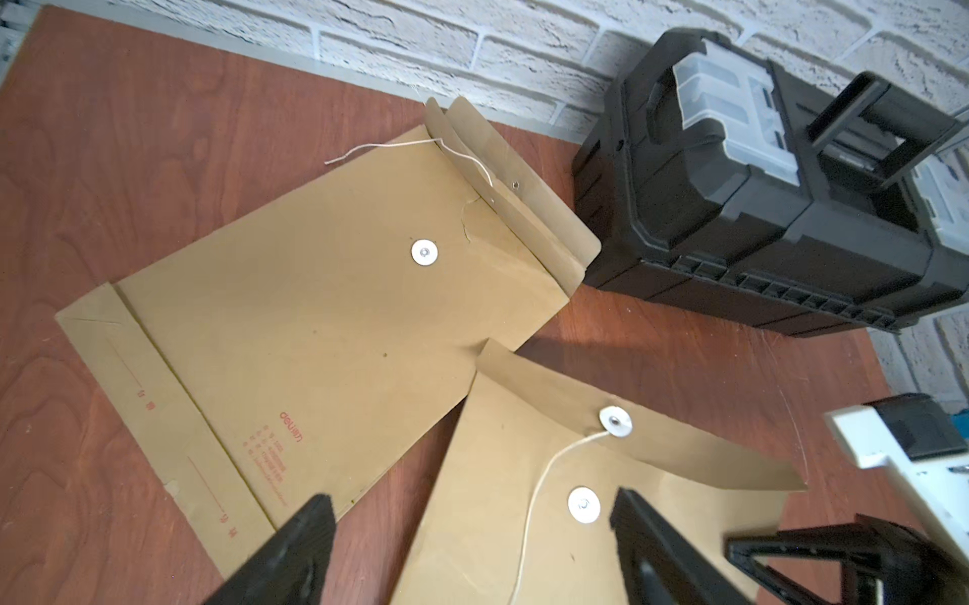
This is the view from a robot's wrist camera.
**Determine whether the brown kraft-paper file bag near x=277, y=356 is wider than 5 inches.**
yes

**How far does the camera sit from the black toolbox near x=752, y=202 (inches)?**
approximately 10.5 inches

**the depth at the white round disc near x=583, y=500 (inches)?**
approximately 10.7 inches

